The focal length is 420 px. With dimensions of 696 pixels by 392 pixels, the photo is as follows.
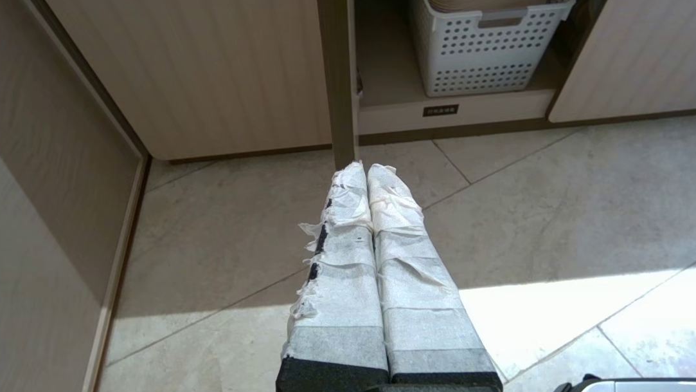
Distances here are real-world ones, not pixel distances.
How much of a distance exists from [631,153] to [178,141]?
96.4cm

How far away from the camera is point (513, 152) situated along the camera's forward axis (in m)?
0.93

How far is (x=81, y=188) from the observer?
691 millimetres

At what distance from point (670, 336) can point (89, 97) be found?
108.8cm

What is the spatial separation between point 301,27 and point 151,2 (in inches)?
8.86

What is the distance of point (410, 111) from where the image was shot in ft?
2.86

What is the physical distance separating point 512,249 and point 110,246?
764mm

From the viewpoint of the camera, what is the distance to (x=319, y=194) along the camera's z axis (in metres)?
0.88

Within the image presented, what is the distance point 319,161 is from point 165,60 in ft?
1.23

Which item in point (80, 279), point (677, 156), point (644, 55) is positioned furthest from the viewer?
point (677, 156)

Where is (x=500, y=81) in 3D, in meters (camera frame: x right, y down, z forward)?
(0.319, -0.241, 0.891)

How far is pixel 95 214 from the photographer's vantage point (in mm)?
722

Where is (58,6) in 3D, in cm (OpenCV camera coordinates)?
(-42.7, -28.0, 59.1)

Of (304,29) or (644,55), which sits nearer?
(304,29)

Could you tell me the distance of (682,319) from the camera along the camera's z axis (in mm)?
710

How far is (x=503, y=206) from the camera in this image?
850 mm

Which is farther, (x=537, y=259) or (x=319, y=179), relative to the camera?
(x=319, y=179)

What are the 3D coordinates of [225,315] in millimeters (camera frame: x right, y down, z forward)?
(-224, 216, 737)

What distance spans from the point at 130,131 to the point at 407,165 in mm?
592

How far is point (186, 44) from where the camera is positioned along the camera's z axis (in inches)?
26.27

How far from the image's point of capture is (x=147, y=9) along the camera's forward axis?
611 millimetres

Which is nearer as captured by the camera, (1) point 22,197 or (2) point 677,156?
(1) point 22,197

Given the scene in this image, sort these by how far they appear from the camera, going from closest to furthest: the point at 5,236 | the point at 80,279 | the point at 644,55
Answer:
the point at 5,236
the point at 80,279
the point at 644,55
